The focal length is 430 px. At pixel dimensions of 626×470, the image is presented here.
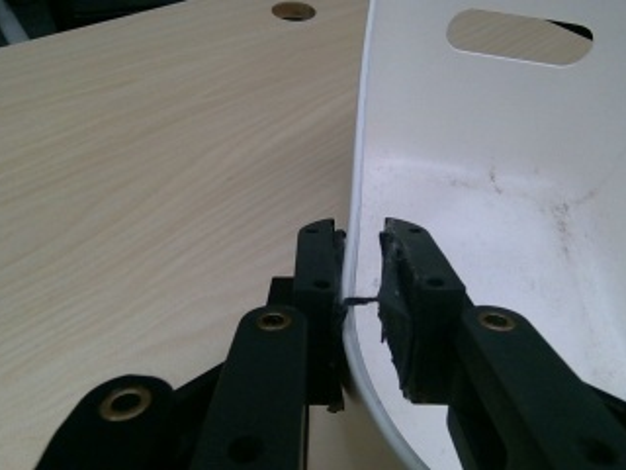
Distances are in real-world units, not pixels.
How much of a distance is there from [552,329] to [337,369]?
20.3 cm

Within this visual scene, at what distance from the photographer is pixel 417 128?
0.297 m

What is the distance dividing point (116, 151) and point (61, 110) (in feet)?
0.243

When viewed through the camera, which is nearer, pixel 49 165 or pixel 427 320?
pixel 427 320

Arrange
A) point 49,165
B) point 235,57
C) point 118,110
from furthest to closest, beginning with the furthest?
point 235,57 → point 118,110 → point 49,165

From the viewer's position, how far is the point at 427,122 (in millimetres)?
294

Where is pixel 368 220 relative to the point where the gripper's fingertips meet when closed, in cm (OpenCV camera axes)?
(2.4, -1.7, 16.3)

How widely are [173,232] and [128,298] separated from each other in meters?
0.051

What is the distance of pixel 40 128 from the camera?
1.079 feet

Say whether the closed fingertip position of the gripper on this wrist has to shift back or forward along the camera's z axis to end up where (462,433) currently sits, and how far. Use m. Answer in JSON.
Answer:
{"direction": "back", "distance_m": 0.040}

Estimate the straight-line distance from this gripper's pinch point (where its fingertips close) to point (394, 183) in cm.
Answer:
19.5

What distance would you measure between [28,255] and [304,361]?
25.3 centimetres

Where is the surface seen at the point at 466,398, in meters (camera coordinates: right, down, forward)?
(0.027, 0.029, 0.074)

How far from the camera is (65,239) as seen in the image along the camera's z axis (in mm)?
262

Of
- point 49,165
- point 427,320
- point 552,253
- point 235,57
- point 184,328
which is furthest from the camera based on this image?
point 235,57

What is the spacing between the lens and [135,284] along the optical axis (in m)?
0.245

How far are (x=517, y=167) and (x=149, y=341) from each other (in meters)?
0.265

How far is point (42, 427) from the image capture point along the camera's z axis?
194mm

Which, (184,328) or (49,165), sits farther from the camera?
(49,165)

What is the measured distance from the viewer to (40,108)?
344mm

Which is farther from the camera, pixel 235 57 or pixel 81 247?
pixel 235 57

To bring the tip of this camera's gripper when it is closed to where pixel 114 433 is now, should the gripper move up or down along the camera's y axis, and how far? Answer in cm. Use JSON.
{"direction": "down", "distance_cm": 1.8}

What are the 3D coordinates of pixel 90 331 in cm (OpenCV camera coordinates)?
(-11.6, 5.1, 22.5)

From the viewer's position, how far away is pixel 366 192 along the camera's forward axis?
0.955ft

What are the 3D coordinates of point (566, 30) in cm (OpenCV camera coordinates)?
(30.3, -24.4, 49.5)

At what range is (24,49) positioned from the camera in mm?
399

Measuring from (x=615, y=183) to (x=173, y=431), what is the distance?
30.6cm
